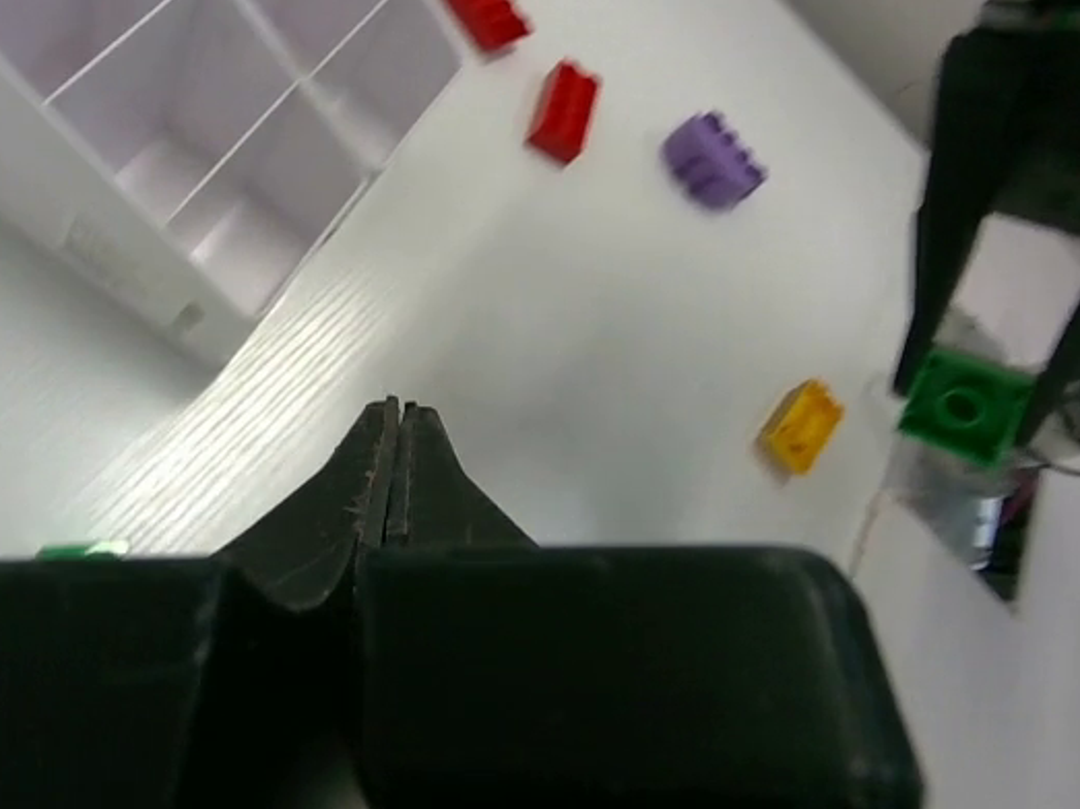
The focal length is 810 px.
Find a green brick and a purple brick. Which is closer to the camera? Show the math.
Green brick: pixel (965, 403), depth ≈ 27.1 cm
Purple brick: pixel (717, 172), depth ≈ 53.9 cm
Compare the depths: 27.1 < 53.9
Closer: green brick
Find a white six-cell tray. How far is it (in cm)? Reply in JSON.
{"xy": [191, 42], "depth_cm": 34.6}
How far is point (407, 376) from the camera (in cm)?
41.4
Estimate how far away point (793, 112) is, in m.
0.649
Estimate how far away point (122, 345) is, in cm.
35.9
